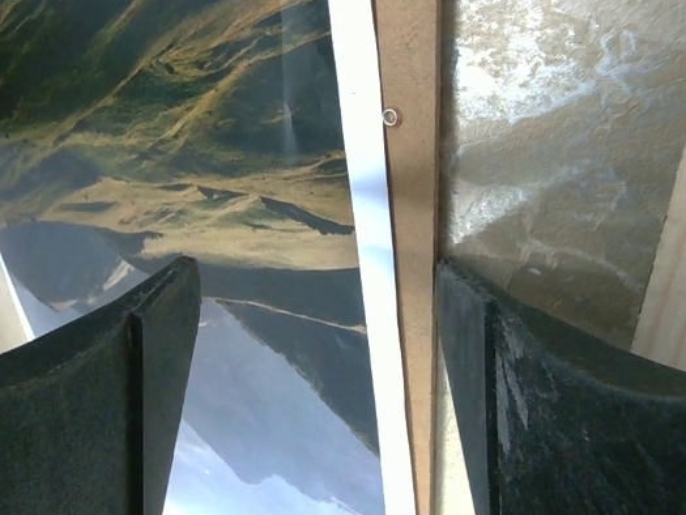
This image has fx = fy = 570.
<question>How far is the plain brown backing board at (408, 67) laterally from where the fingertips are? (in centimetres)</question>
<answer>2.1 centimetres to the right</answer>
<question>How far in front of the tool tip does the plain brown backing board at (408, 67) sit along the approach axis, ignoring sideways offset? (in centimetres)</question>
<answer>2.7 centimetres</answer>
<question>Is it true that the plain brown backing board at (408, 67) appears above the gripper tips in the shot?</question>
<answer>yes</answer>
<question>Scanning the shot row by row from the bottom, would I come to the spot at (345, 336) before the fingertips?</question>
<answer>yes</answer>
